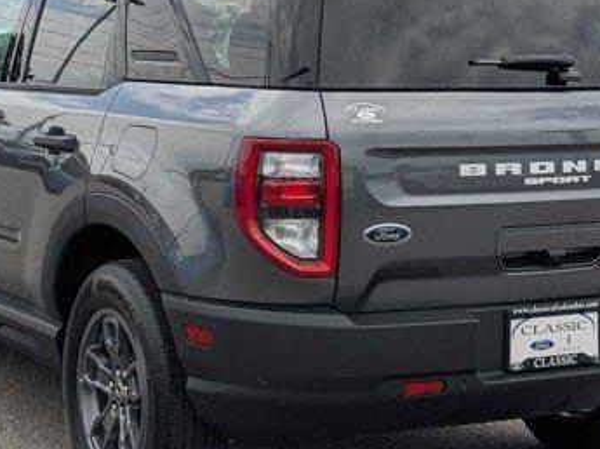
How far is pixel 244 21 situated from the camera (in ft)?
14.0

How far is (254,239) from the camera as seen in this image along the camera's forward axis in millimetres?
4003

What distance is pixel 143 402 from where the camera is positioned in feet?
14.6

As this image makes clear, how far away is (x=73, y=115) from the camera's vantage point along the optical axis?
192 inches

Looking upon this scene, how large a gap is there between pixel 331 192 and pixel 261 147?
0.22m

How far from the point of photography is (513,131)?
4226mm

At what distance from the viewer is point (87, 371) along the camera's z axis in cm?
487

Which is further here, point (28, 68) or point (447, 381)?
point (28, 68)

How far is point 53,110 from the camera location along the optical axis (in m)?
5.04

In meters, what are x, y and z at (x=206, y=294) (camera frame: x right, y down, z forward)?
(-0.26, 0.20, 4.14)

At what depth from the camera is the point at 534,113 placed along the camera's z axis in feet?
14.1

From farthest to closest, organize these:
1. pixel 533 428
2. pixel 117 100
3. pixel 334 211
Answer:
pixel 533 428
pixel 117 100
pixel 334 211

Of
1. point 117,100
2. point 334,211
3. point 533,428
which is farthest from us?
point 533,428

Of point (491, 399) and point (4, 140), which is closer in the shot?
point (491, 399)

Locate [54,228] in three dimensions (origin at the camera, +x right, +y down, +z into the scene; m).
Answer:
(-0.81, 0.01, 4.92)

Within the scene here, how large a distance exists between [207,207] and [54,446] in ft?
5.82

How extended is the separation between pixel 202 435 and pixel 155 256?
560 millimetres

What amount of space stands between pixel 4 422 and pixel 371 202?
95.9 inches

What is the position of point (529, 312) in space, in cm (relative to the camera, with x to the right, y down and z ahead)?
(66, 25, 424)

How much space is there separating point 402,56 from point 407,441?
1970 millimetres

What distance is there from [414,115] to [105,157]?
1.07 meters

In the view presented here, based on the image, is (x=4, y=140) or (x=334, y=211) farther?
(x=4, y=140)

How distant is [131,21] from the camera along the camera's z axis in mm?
4817
